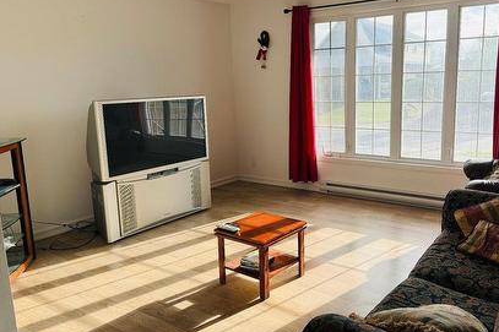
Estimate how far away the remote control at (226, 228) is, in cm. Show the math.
Edge pixels: (216, 225), (239, 231)
True size across the line of sight ≈ 15.7 cm
Apparent size = sqrt((239 - 216)^2 + (231 - 225)^2) = 24 px
Focal length ≈ 420 px
Distance from the camera = focal length * true size / apparent size = 420 * 15.7 / 24 = 274.8 cm
